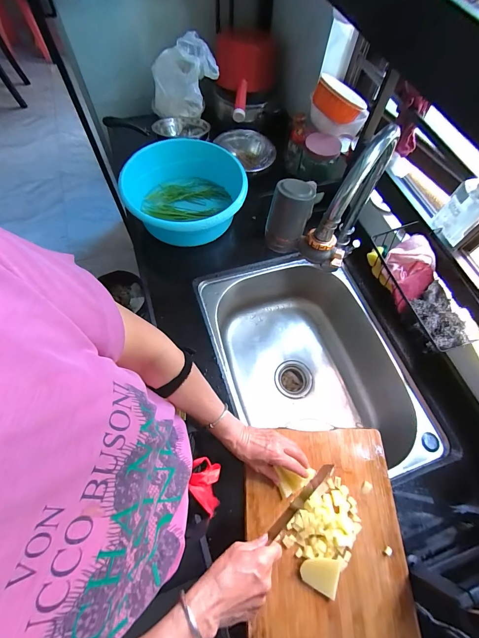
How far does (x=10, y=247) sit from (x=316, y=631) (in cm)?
65.3

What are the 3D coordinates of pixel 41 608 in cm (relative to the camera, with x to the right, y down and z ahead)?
(-11.9, 17.4, 17.3)

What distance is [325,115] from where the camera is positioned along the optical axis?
780 mm

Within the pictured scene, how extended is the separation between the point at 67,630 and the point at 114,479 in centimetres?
8.5

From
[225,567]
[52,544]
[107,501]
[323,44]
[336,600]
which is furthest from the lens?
[323,44]

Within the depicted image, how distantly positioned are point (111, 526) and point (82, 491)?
4.2 cm

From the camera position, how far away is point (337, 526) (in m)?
0.493

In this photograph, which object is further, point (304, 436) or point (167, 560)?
point (304, 436)

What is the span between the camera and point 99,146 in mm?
1127

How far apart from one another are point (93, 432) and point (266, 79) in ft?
3.694

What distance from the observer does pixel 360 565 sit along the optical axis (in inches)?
19.35

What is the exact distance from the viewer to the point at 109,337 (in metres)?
0.296

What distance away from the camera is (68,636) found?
18.3cm

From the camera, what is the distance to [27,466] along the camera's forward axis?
0.564 feet

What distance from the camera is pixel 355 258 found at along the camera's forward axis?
0.772m

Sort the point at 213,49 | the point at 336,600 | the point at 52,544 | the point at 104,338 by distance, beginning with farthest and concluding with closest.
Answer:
1. the point at 213,49
2. the point at 336,600
3. the point at 104,338
4. the point at 52,544

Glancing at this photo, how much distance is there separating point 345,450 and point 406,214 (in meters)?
0.535

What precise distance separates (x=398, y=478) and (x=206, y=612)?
433mm

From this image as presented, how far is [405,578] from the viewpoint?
483 mm

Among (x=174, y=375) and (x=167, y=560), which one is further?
(x=174, y=375)

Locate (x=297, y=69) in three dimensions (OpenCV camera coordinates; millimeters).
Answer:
(173, -739, 852)

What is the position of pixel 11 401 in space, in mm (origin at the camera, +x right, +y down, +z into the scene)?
(-137, 50, 173)

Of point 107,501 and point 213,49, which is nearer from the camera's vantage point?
point 107,501
